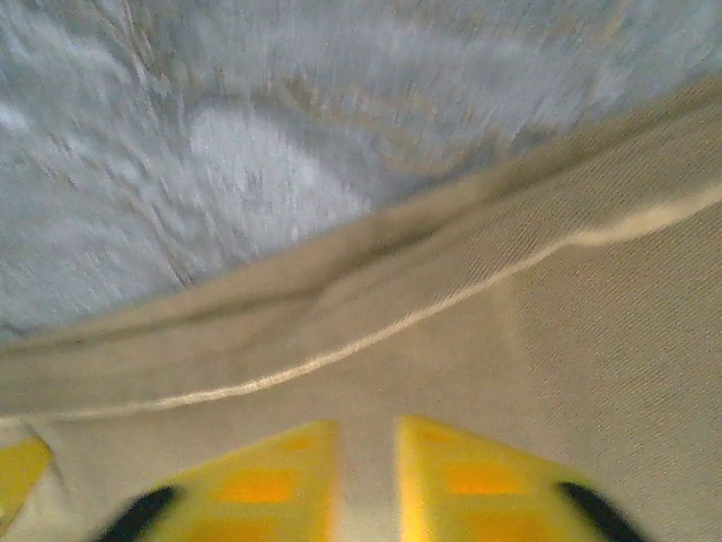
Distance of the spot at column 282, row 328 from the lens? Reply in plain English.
Around 21.3 centimeters.

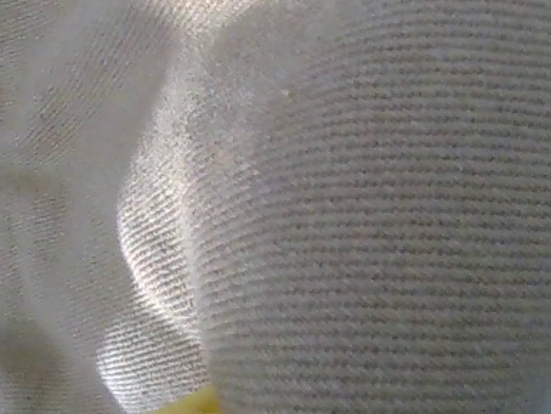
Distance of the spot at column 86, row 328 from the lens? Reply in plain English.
Around 14.3 centimeters.

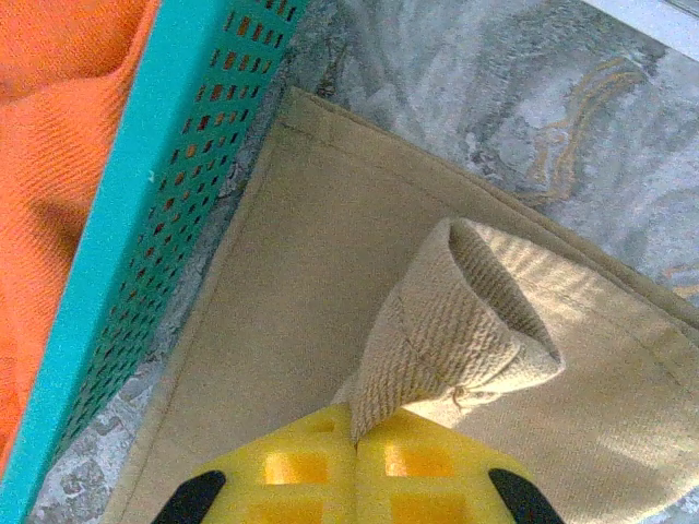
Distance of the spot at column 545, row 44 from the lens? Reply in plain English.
Around 15.6 centimeters.

